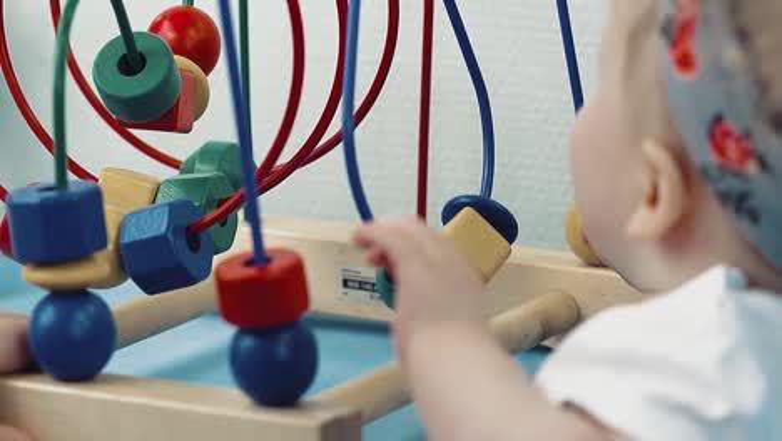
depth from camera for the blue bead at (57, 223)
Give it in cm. It's roughly 68.6cm from the lens.
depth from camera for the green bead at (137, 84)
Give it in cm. It's roughly 77.3cm from the lens.
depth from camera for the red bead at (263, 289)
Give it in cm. It's roughly 65.0cm from the lens.
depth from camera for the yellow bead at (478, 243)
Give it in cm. It's roughly 77.3cm from the lens.
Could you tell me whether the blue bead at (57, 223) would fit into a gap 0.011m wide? No
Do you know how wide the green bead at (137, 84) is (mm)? Probably around 31mm.
